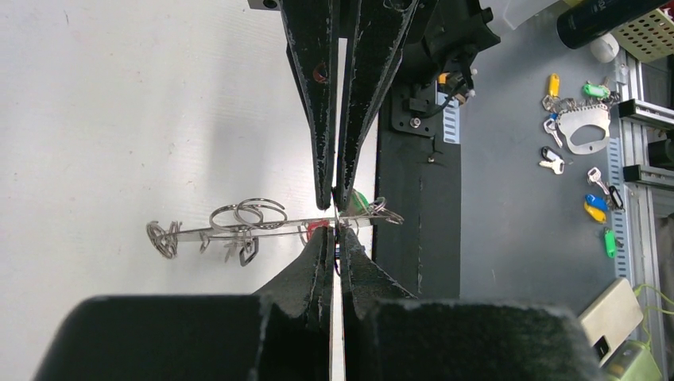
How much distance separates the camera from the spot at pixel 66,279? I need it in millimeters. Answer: Around 313 mm.
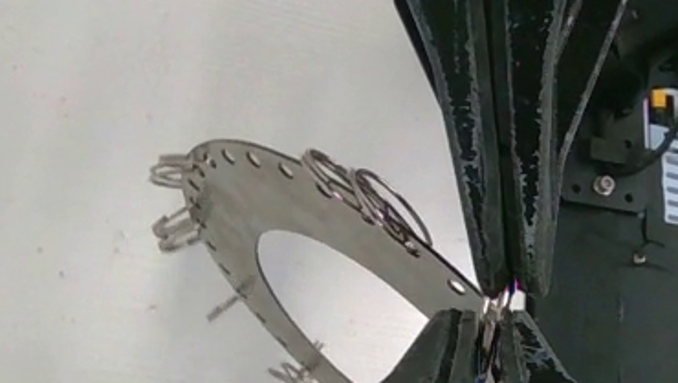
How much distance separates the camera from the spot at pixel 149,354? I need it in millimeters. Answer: Around 438 mm.
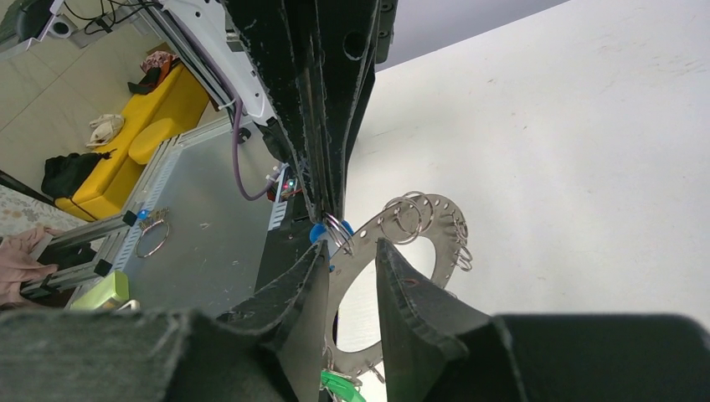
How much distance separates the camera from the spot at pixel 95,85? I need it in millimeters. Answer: Around 2701 mm.
